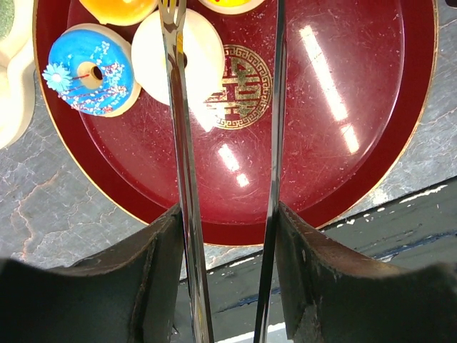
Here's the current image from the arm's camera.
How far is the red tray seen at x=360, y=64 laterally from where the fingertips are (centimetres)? Right by 10.5 centimetres.
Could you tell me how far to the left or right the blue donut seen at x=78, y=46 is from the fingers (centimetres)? Left by 10.8 centimetres.
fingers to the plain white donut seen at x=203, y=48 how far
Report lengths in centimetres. 11.8 centimetres.
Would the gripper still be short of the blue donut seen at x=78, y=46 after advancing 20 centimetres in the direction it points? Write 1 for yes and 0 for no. 0
